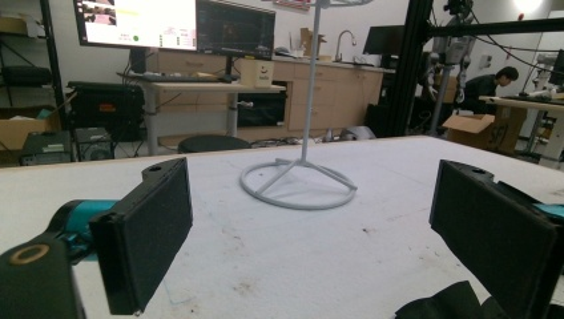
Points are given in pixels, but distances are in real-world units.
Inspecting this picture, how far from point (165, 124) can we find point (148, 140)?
0.144 m

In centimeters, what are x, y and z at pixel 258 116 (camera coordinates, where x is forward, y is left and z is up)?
(293.6, 24.0, 44.0)

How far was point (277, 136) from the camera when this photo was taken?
10.270 ft

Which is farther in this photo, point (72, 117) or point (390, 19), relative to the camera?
point (390, 19)

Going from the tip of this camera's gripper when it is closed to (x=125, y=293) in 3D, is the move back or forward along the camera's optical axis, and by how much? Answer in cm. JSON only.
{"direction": "back", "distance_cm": 4.9}

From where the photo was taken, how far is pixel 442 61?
126.89 inches

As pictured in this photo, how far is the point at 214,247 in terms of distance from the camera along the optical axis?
219 mm

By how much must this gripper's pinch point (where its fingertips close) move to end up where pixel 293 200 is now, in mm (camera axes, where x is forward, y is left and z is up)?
(197, -2, -36)

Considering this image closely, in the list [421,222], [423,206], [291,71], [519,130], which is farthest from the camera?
[291,71]

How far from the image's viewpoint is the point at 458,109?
3352 mm

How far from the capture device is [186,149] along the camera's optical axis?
1.178 m

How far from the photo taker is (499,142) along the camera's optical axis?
212.0cm

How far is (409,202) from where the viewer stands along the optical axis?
0.329 meters

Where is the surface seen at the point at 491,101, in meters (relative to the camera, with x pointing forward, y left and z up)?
(1.802, -1.315, 0.365)

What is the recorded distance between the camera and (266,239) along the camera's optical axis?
0.771 ft

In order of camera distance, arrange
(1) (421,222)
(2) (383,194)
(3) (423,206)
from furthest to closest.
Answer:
1. (2) (383,194)
2. (3) (423,206)
3. (1) (421,222)

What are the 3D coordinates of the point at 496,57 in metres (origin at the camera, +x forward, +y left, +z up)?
(3.783, -2.833, 1.347)

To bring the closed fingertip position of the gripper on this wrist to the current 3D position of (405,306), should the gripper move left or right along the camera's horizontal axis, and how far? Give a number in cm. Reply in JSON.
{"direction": "right", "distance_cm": 6.3}

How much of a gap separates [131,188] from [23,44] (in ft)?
9.717

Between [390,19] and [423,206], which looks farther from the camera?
[390,19]

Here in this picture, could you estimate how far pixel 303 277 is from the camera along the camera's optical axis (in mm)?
197

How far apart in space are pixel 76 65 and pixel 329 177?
2916mm

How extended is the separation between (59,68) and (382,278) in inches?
119.87

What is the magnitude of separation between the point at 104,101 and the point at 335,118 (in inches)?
91.73

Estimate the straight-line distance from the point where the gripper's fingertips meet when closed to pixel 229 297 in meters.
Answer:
0.106

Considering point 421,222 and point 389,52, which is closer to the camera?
point 421,222

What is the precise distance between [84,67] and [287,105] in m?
1.895
